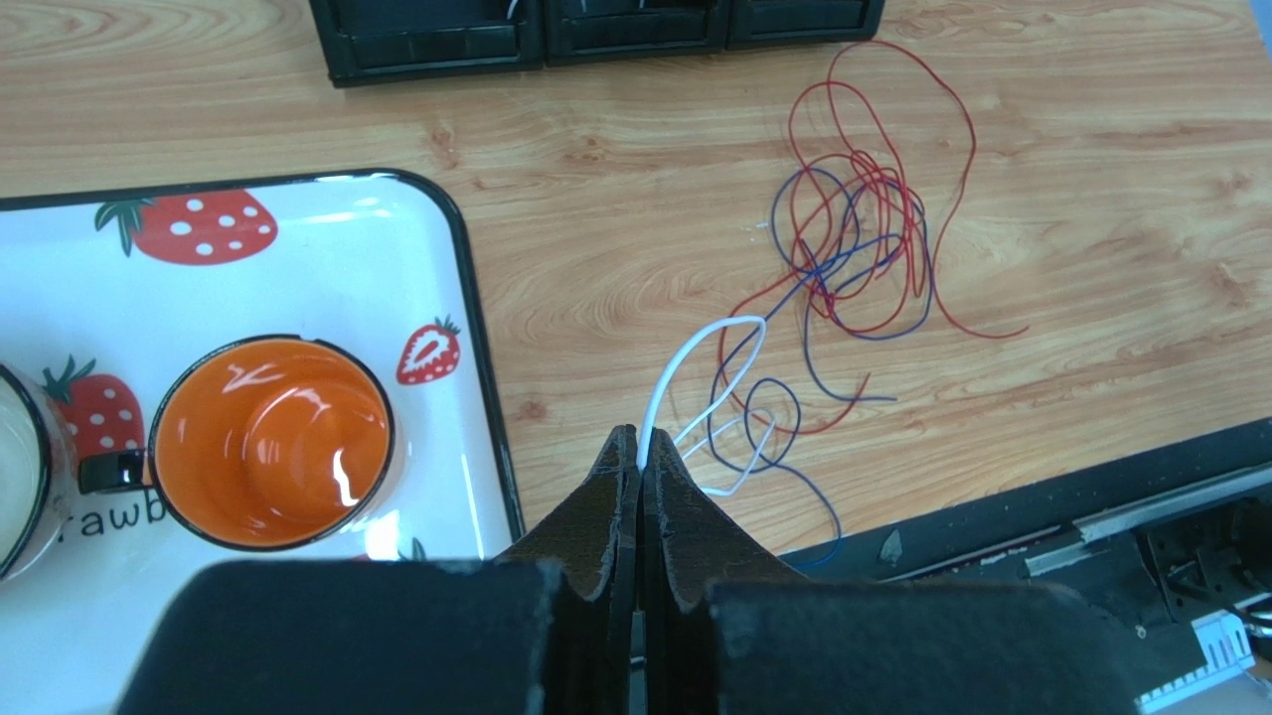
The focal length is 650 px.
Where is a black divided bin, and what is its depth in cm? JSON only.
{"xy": [391, 38], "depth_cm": 34.9}
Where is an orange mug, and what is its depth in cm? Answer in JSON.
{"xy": [266, 460], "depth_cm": 32.0}
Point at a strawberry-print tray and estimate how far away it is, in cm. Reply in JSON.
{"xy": [156, 274], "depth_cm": 33.3}
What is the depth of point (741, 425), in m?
0.406
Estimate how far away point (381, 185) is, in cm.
36.2
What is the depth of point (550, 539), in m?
0.083
